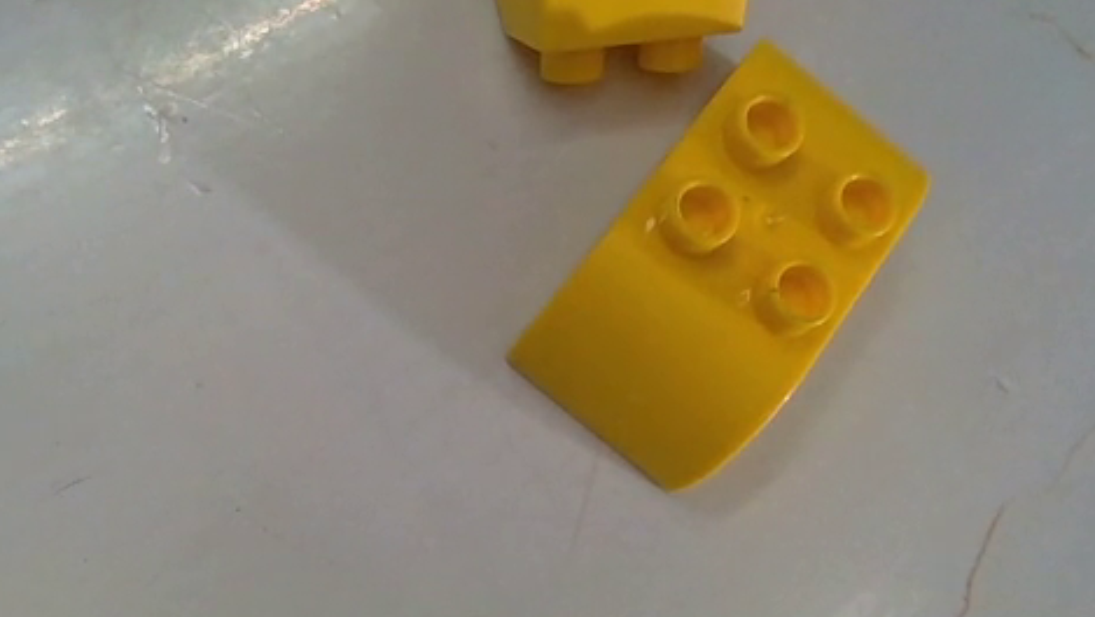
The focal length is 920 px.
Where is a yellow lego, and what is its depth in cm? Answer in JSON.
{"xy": [699, 314], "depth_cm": 11.7}
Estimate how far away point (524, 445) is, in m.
0.129
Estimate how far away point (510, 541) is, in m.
0.127
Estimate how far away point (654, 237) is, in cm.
11.8
